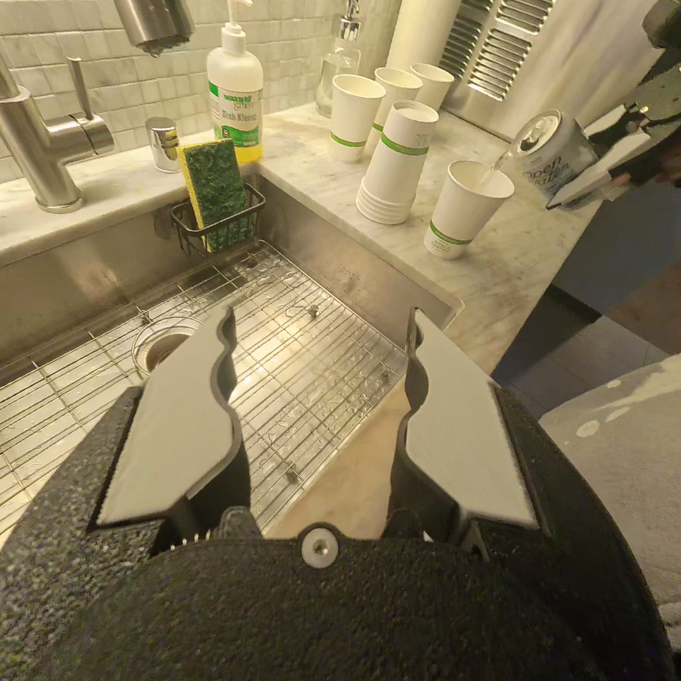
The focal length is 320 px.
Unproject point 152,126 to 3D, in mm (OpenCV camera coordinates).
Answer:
(-264, -298, 437)

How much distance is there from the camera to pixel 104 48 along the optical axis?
0.400 metres

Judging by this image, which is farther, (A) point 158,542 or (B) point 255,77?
(B) point 255,77

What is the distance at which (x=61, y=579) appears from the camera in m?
0.049

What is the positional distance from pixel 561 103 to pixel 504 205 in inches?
12.12

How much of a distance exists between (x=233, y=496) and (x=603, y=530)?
0.073m

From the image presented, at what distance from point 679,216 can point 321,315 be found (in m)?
1.724

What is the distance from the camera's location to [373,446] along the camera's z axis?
0.306m

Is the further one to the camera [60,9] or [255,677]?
[60,9]

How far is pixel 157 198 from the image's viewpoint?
45.0 cm

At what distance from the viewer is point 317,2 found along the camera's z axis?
0.587 meters

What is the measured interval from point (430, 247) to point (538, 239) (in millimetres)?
230

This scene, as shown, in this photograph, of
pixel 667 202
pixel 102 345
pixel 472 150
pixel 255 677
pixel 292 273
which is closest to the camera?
pixel 255 677

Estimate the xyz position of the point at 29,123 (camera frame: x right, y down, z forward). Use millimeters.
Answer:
(-326, -227, 322)

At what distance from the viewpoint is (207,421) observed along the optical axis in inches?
3.05

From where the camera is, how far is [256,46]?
0.550 metres

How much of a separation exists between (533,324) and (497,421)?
1.956 meters

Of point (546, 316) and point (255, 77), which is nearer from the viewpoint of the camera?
point (255, 77)

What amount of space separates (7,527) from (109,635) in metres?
0.475

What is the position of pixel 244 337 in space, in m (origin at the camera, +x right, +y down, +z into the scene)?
(-0.168, -0.005, 0.547)

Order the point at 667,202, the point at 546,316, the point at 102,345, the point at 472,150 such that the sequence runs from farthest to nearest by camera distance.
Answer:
the point at 546,316 > the point at 667,202 > the point at 472,150 > the point at 102,345

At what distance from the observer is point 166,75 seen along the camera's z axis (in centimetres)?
47.2

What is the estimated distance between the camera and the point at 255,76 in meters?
0.454
